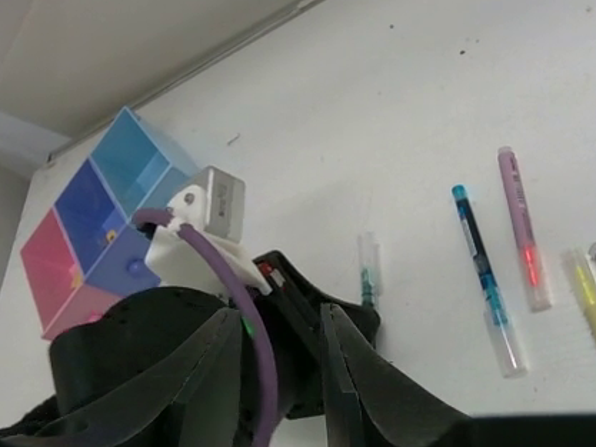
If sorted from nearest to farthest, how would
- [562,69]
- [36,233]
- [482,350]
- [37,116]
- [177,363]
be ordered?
[177,363] < [482,350] < [562,69] < [36,233] < [37,116]

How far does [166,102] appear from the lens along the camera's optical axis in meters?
0.76

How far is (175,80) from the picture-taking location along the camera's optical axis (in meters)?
0.77

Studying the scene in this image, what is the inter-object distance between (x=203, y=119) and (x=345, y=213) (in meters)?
0.28

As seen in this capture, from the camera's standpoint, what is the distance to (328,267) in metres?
0.46

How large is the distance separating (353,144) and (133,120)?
294mm

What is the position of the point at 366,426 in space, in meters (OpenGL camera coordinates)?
(0.009, -0.026, -0.072)

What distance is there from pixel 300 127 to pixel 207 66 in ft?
0.76

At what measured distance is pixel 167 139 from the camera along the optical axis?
26.41 inches

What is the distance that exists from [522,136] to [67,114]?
2.448 ft

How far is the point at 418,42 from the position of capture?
1.673 ft

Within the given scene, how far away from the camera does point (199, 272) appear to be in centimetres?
27.7

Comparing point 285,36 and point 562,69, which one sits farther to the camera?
point 285,36

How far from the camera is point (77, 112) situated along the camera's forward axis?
0.91 metres

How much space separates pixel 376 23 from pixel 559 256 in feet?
1.02

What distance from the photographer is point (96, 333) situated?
20.2 centimetres

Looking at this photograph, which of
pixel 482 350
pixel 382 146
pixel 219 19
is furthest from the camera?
pixel 219 19

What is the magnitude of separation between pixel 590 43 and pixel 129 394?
421mm

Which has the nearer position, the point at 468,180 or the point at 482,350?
the point at 482,350

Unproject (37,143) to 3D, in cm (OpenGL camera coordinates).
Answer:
(-44.9, 13.8, -97.9)

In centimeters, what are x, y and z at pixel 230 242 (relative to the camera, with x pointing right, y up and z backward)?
(-3.5, -1.0, -29.7)

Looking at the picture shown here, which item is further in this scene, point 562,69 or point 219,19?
point 219,19

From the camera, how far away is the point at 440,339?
1.237 ft
